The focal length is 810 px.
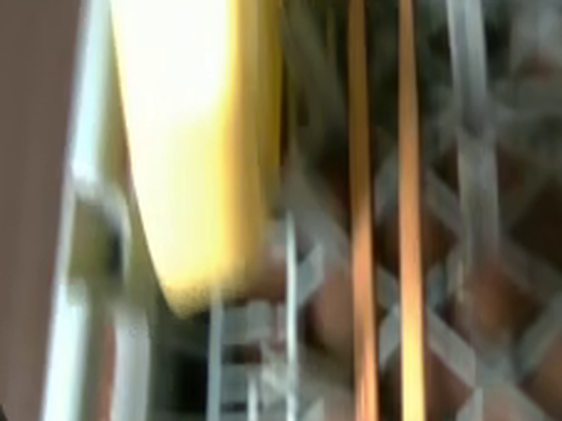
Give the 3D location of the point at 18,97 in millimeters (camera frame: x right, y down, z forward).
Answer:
(-112, -50, 368)

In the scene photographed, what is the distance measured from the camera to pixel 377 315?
0.947 feet

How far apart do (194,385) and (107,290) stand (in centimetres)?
7.1

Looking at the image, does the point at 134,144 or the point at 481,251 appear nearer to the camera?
the point at 134,144

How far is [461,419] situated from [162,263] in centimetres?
14.1

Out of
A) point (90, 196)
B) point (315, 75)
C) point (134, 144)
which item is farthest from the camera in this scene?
point (315, 75)

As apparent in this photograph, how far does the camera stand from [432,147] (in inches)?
11.78

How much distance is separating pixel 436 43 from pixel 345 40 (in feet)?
0.120

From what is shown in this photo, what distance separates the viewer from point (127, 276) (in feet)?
0.806

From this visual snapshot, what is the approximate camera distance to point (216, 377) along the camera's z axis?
0.962ft

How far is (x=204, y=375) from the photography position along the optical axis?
294mm

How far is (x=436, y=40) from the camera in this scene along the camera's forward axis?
1.024 ft

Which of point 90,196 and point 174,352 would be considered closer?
point 90,196

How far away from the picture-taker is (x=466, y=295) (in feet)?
0.942

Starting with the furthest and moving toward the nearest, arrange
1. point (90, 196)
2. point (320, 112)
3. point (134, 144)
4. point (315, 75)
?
point (320, 112) > point (315, 75) > point (90, 196) > point (134, 144)

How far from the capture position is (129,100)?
0.525 ft

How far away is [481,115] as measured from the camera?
0.299 meters

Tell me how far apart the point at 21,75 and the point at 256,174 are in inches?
8.66

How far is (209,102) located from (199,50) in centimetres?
1.1

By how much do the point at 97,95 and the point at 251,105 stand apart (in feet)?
0.264

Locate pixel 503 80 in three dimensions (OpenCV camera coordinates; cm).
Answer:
(8.6, -5.0, 30.0)

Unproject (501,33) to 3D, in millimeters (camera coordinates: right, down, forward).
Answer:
(87, -70, 305)

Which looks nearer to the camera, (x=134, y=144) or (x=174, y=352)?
(x=134, y=144)
